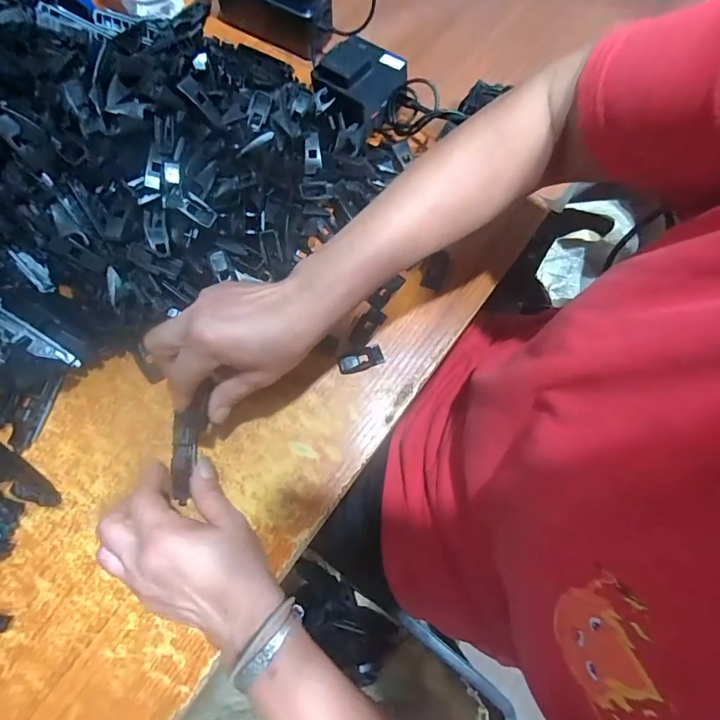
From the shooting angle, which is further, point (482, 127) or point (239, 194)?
point (239, 194)

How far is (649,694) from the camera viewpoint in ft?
0.563

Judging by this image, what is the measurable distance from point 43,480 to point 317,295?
0.957 feet

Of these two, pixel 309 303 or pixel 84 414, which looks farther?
pixel 84 414

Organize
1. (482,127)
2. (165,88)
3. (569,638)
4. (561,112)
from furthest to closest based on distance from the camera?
(165,88) > (482,127) > (561,112) > (569,638)

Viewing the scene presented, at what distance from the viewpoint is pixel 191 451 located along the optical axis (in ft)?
1.152

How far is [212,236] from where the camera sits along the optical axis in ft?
1.236

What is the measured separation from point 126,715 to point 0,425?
0.839 feet

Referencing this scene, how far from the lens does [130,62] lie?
378 mm

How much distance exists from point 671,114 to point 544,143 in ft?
0.234

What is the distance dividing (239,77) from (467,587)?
0.554m

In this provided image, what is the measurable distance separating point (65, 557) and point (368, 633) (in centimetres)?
63.1

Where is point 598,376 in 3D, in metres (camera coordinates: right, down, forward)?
(0.135, 0.009, 0.232)

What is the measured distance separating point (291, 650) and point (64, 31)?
52.5cm

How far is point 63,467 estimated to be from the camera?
358 mm

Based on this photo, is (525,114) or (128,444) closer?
(525,114)

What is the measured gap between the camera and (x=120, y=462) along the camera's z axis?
0.364 meters

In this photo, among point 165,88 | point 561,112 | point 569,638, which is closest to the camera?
point 569,638

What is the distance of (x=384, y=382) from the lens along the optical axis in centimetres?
37.8

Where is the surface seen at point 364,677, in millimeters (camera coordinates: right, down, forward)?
(9, 588, 761)

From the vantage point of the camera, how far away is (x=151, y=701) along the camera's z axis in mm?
309

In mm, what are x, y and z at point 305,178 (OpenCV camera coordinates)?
(-54, -181, 410)

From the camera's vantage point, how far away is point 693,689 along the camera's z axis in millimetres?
157
